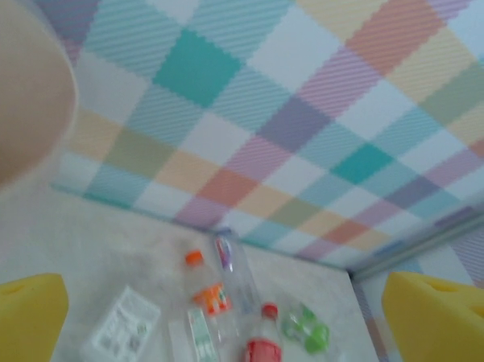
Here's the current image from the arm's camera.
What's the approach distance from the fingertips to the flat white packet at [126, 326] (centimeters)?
Looks like 21.1 cm.
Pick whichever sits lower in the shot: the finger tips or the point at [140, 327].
In the shot, the point at [140, 327] appears lower than the finger tips.
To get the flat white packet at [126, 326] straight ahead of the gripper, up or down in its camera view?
The gripper should go down.
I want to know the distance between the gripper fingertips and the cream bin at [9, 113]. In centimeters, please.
About 32.7 cm straight-line.
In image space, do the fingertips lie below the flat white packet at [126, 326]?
No.
